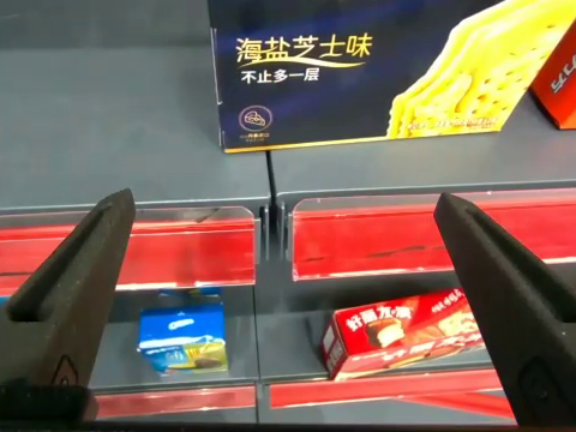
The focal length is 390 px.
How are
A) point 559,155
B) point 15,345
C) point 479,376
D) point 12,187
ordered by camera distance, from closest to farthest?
point 15,345, point 12,187, point 559,155, point 479,376

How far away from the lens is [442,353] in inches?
20.94

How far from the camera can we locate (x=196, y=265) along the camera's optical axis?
0.667ft

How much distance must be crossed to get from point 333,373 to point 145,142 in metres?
0.415

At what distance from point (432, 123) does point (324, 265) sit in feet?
0.321

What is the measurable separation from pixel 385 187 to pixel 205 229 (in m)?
0.095

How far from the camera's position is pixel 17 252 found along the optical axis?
186 millimetres

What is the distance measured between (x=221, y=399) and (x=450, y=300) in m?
0.324

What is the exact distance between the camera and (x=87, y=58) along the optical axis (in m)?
0.249

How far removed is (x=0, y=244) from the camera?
182 mm

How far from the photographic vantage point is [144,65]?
0.249 metres

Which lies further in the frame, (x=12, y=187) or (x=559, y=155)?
(x=559, y=155)

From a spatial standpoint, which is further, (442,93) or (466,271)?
(442,93)

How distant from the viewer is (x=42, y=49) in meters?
0.251

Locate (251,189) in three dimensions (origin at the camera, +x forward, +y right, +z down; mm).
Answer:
(202, -19, -14)

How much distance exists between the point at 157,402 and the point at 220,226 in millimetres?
427

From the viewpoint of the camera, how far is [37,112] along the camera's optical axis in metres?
0.221

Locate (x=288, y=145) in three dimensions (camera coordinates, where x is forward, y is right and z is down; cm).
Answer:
(21.5, 0.0, -3.8)

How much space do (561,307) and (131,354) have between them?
21.37 inches

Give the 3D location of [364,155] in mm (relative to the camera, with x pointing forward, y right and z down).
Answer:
(218, 41, -33)

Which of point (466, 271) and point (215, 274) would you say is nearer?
point (466, 271)

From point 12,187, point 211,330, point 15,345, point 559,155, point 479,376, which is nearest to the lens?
point 15,345

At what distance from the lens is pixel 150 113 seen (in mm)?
227
